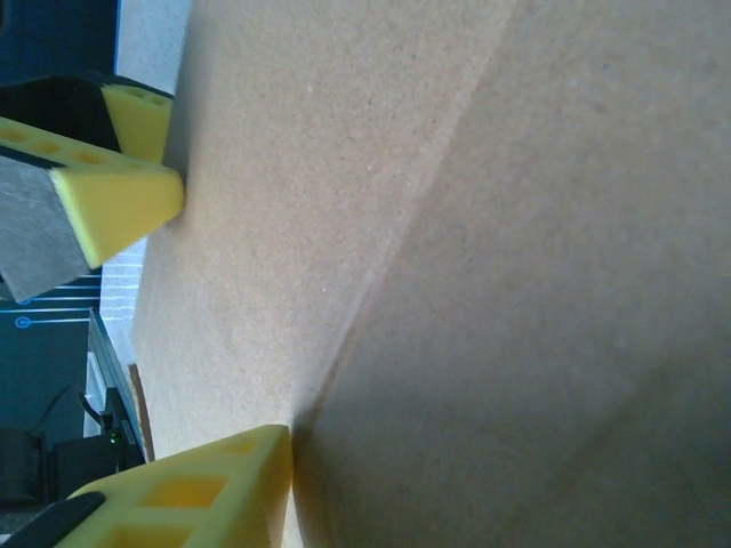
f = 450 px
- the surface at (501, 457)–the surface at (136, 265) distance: 48 centimetres.
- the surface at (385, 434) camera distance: 8 centimetres.
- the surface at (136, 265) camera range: 46 centimetres.
